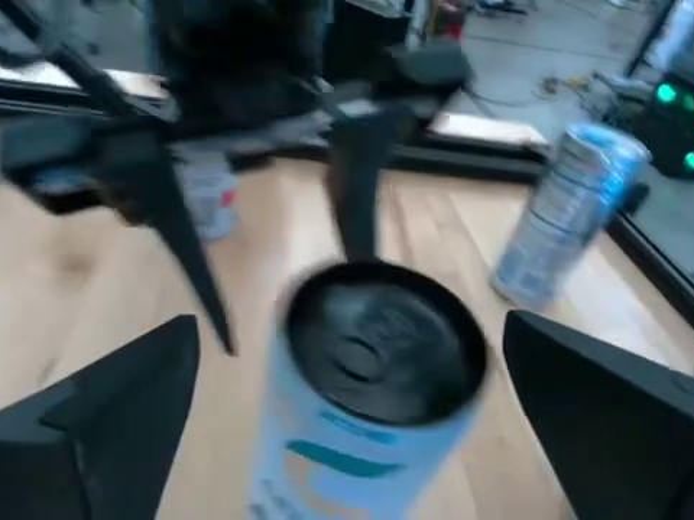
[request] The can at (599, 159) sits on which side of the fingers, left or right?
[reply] Right.
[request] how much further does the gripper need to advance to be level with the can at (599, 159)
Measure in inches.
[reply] 8.3 in.
